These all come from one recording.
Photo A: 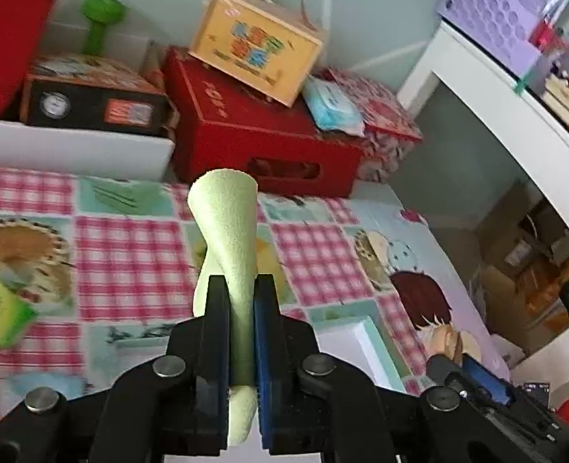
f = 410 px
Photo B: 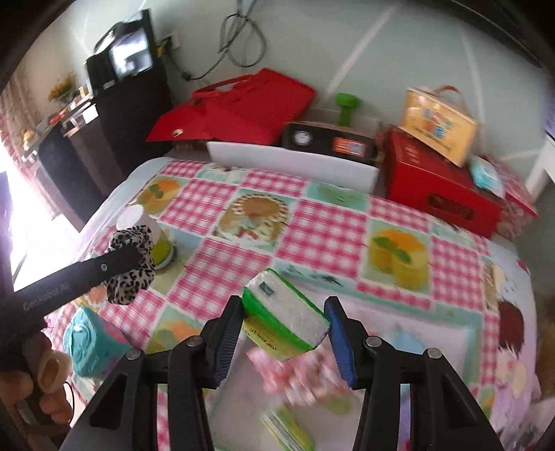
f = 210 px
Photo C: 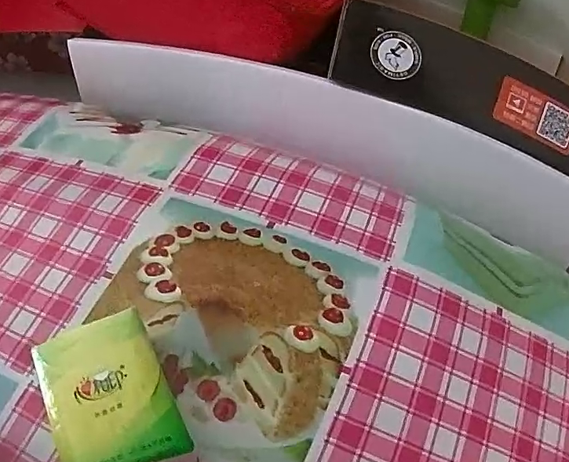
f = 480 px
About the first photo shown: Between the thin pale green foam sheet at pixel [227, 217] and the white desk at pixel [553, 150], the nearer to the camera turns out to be the thin pale green foam sheet.
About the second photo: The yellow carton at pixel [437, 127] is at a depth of 35.0 centimeters.
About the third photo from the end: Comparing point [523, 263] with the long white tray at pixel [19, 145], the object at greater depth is point [523, 263].
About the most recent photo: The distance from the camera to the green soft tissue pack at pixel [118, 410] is 14.5 centimeters.
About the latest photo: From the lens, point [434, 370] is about 19.5 centimeters away.
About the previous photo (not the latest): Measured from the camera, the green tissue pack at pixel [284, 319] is 9.7 centimeters away.
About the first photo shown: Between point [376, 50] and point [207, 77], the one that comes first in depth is point [207, 77].
